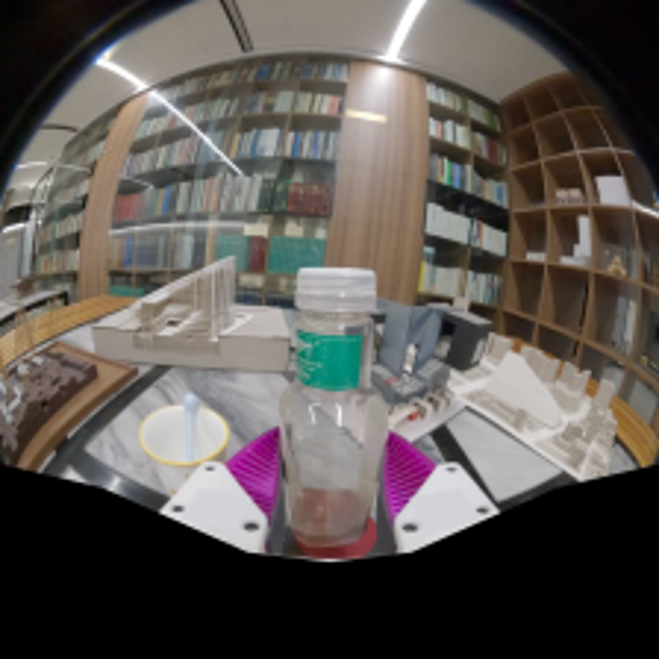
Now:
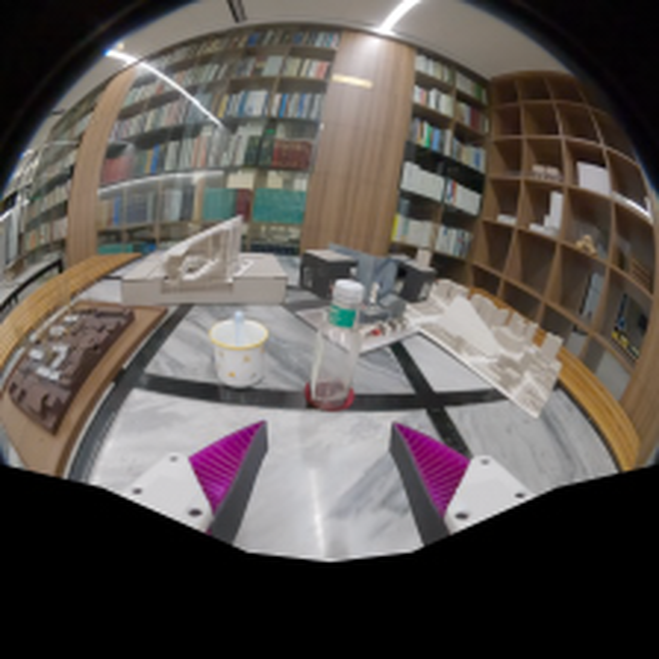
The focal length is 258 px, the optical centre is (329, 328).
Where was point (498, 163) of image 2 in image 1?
[520, 195]
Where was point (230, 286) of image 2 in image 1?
[217, 347]
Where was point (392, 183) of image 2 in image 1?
[416, 228]
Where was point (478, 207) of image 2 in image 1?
[505, 247]
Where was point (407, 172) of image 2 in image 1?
[430, 214]
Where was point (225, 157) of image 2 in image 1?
[237, 201]
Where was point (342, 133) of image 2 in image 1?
[360, 174]
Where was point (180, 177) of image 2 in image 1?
[192, 221]
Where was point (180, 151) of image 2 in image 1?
[192, 192]
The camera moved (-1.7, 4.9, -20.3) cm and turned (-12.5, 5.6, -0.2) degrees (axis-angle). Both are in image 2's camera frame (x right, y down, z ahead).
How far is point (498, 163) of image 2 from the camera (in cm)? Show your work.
Match in image 1: (520, 195)
Lens distortion: too large to triangulate
Depth by eye ≈ 181.0 cm
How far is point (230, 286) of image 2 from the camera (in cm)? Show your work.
Match in image 1: (217, 347)
Lens distortion: too large to triangulate
Depth by eye ≈ 71.0 cm
